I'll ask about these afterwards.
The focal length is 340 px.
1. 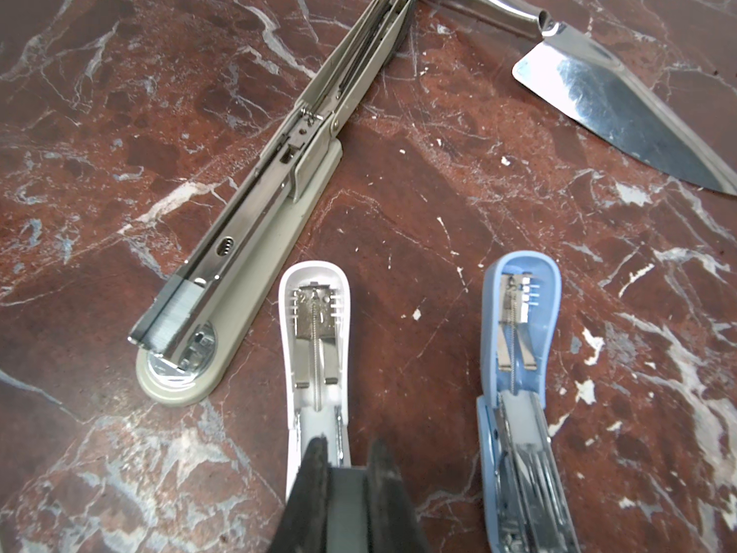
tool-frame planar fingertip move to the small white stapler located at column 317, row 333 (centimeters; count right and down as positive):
[-1, 0]
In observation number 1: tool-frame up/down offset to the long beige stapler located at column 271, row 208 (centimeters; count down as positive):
-4
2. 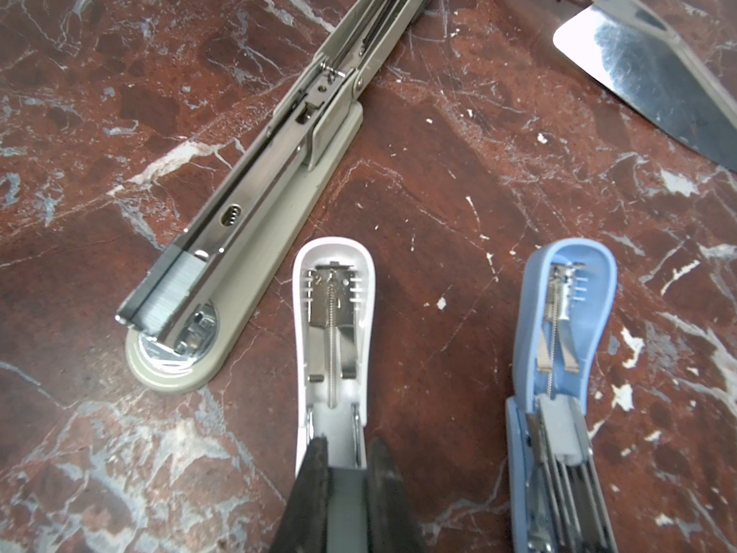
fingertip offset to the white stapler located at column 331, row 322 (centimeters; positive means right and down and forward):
[0, -1, 4]
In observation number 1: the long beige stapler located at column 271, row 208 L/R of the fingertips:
left
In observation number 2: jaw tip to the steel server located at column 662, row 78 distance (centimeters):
26
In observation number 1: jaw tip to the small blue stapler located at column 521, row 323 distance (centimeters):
10
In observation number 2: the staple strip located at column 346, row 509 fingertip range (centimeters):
2
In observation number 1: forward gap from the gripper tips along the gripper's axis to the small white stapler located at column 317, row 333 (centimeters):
5
